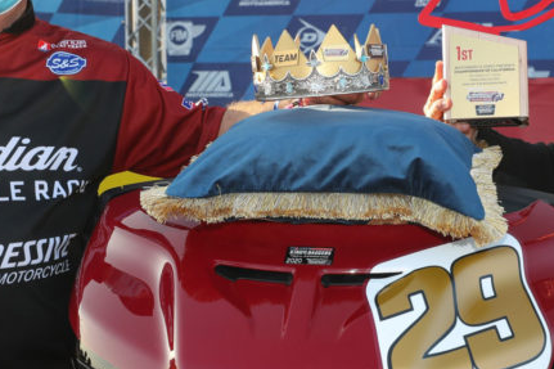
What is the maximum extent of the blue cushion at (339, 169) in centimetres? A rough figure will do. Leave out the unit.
40
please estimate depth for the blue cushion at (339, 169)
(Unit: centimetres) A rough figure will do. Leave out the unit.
105
